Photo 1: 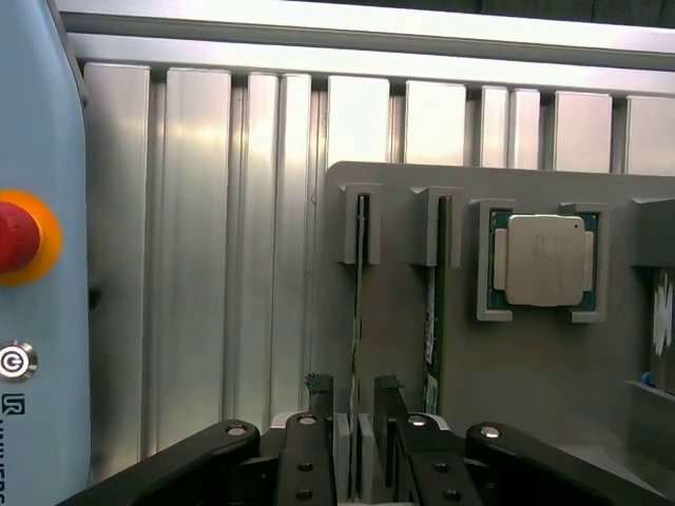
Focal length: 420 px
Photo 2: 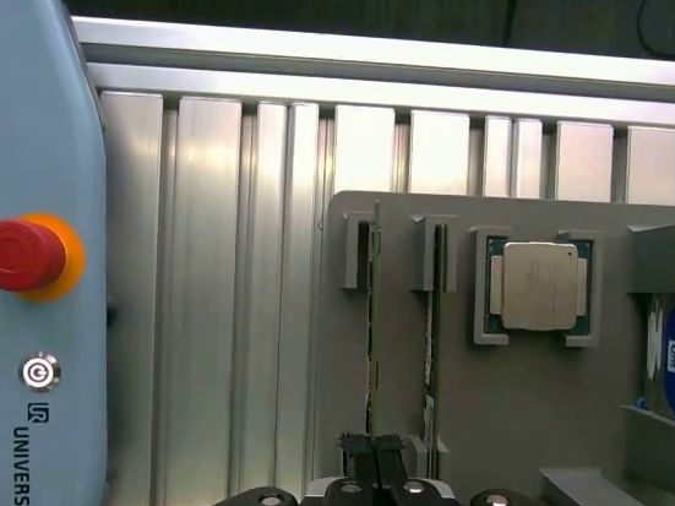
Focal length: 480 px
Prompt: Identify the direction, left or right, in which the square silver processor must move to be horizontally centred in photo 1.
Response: left

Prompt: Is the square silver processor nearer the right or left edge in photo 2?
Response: right

